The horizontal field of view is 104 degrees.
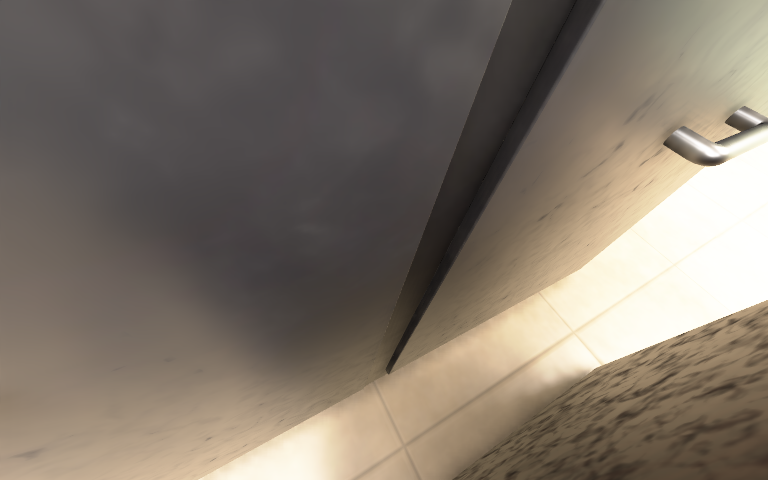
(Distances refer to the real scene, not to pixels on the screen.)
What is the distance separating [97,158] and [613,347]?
3.803 feet

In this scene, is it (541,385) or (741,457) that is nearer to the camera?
(741,457)

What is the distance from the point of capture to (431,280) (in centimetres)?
37.2

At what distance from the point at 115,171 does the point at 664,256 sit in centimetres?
157.1

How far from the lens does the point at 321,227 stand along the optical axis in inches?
6.58

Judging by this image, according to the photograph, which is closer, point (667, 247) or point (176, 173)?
point (176, 173)

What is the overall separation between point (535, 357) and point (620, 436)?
503 millimetres

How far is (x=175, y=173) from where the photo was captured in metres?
0.105

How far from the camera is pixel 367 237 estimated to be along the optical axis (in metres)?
0.198

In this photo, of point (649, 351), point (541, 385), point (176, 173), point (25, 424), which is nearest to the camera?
point (176, 173)

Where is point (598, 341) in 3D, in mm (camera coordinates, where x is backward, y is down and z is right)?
(-900, 301, 636)

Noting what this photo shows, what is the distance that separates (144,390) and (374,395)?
1.984ft

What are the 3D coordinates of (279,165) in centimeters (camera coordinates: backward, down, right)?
(-12.3, -3.0, -4.3)

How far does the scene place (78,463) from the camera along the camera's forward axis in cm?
24.5

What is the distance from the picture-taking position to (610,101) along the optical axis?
21.9 centimetres

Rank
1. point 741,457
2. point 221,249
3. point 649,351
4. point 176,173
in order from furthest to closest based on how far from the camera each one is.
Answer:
point 649,351
point 741,457
point 221,249
point 176,173

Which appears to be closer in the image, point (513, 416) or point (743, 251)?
point (513, 416)

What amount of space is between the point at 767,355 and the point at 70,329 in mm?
607

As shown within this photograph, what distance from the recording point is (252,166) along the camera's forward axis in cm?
11.8

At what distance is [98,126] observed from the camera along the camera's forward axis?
0.278 feet

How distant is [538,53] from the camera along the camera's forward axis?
0.552ft

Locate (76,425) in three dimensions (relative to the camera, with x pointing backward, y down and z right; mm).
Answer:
(-199, 122, -202)
